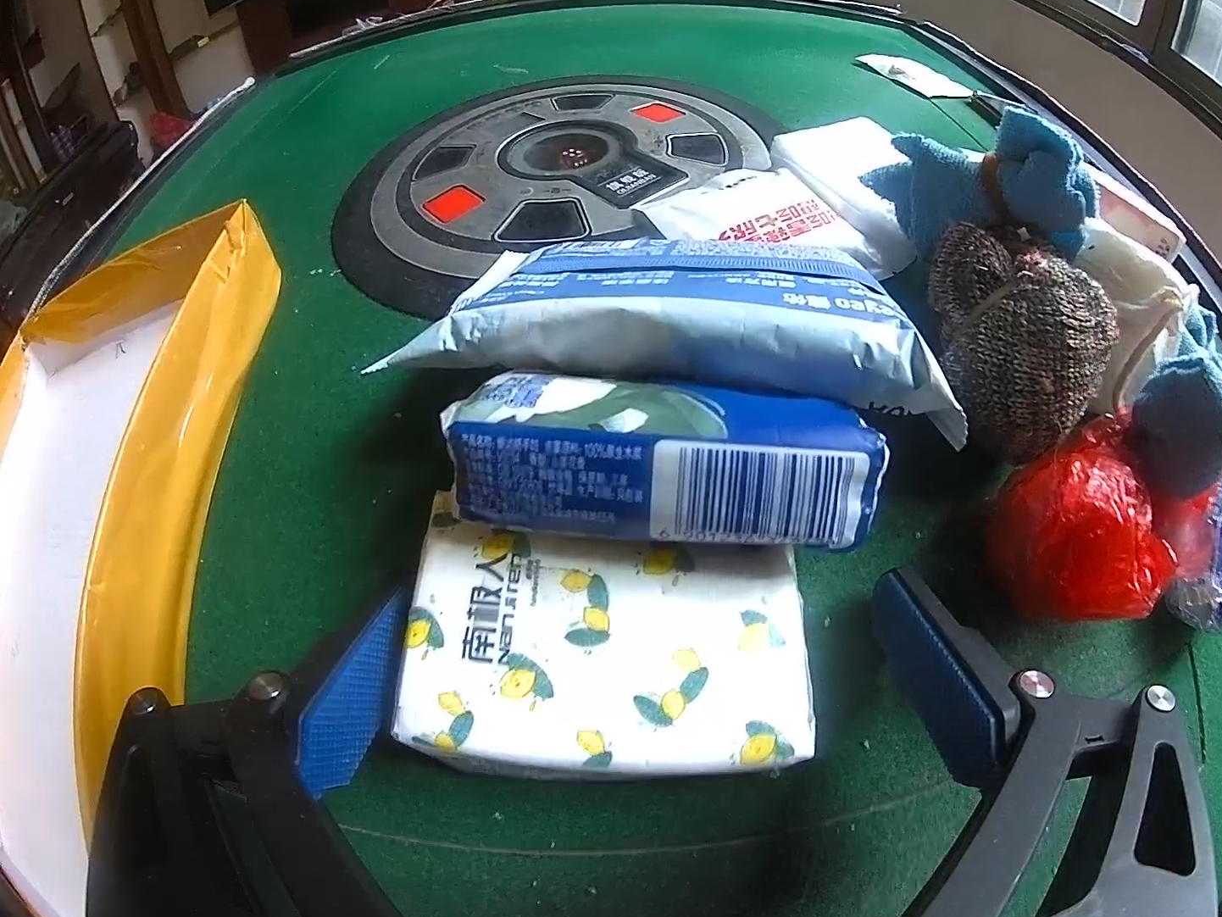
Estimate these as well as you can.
Starting from the centre of the picture, which direction leads toward the white paper at <912, 77>, left or right?
Right

Which way should a wrist camera swing, right or left, to re-center its view from the blue tissue pack at <670, 463> to the brown knitted ball?
Right

Suppose a fan blew on the white paper at <912, 77> from the side that faces away from the centre of the picture. Which way would it get pushed, right or left?
Left

If a wiper moved leftward across the whole photo, which would it pass later, the brown knitted ball or the blue tissue pack at <670, 463>?
The blue tissue pack

